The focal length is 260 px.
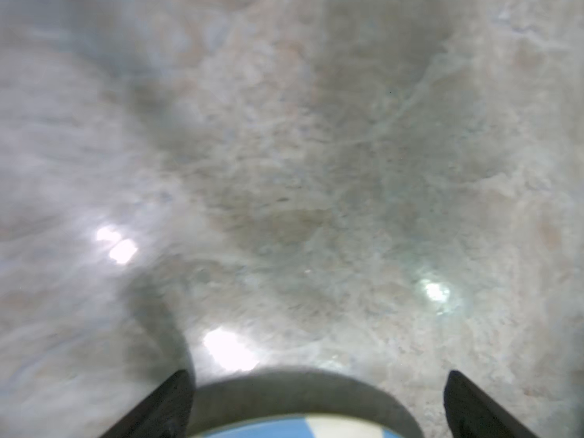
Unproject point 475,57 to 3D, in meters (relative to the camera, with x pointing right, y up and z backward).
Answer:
(0.067, 0.055, -0.091)

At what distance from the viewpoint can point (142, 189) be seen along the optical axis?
8.5cm

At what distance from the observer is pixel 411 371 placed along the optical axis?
4.65 inches

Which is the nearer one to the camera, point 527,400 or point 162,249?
point 162,249

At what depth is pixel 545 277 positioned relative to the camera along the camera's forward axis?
121 millimetres

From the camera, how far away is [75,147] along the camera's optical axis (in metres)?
0.080

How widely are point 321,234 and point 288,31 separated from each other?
0.061 meters

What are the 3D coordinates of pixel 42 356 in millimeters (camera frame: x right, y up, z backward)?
(-79, -41, -91)

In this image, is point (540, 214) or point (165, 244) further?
point (540, 214)

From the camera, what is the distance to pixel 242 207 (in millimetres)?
90

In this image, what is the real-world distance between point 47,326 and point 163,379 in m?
0.039

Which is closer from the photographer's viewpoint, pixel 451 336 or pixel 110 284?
pixel 110 284

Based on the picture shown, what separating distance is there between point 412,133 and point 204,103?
7.1cm

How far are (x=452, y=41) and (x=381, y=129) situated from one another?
3.7 cm

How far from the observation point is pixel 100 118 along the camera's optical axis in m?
0.079

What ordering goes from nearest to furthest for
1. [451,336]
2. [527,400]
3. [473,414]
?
[473,414] < [451,336] < [527,400]

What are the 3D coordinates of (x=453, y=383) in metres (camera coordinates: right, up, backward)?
(0.055, -0.052, -0.082)

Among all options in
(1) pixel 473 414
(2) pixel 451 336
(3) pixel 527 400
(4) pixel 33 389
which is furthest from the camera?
(3) pixel 527 400

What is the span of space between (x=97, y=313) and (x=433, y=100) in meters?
0.132

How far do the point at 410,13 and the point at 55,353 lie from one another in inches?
6.08

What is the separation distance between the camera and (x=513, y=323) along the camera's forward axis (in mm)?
124

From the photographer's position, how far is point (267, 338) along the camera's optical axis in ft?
0.334

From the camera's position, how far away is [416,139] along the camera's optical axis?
0.095 metres
